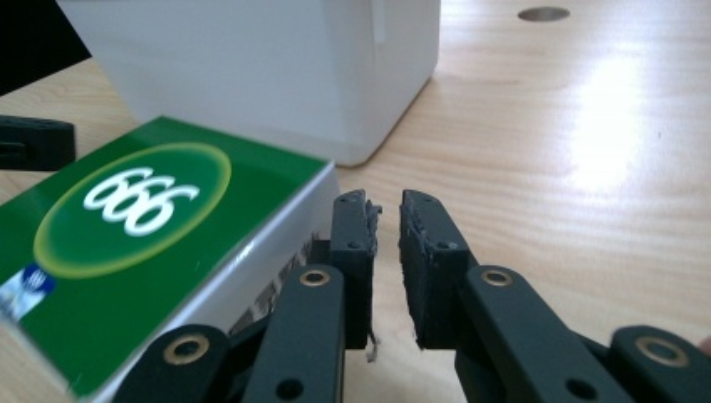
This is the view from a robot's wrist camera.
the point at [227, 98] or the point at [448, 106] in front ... the point at [227, 98]
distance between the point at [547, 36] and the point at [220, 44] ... 29.3 centimetres
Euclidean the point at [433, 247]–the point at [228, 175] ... 6.3 centimetres
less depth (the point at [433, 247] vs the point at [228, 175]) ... the point at [433, 247]
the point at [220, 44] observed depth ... 19.7 centimetres
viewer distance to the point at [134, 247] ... 8.8 centimetres
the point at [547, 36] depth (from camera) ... 33.4 centimetres
